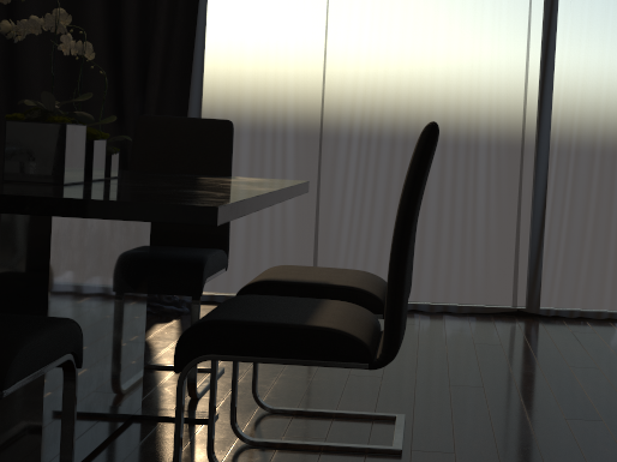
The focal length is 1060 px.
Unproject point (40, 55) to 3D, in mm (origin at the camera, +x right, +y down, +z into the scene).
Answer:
(-1340, -887, 5472)

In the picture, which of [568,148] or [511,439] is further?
[568,148]

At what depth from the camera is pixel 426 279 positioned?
572cm

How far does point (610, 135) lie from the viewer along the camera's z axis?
18.5 feet

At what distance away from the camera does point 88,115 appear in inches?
106

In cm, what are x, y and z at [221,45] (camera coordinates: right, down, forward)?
(-46, -99, 564)

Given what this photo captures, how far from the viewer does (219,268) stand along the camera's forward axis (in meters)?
3.86

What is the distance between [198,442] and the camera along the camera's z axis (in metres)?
3.19

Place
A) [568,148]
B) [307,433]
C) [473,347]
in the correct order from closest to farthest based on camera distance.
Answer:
[307,433]
[473,347]
[568,148]

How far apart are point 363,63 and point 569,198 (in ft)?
4.45

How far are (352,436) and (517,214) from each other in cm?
268

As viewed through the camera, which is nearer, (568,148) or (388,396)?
(388,396)

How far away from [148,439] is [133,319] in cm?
37

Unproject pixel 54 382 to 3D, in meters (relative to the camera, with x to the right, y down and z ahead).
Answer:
(-0.61, 0.37, 2.68)

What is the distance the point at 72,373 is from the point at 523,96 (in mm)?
3738

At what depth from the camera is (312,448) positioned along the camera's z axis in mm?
3150

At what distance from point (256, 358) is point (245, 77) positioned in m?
3.39

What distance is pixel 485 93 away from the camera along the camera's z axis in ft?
18.4

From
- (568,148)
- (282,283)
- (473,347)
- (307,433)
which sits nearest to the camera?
(282,283)

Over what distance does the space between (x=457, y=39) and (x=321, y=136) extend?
0.91 metres

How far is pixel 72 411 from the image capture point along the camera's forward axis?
2.47 meters

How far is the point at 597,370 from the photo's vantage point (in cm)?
441

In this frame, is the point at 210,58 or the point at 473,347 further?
the point at 210,58
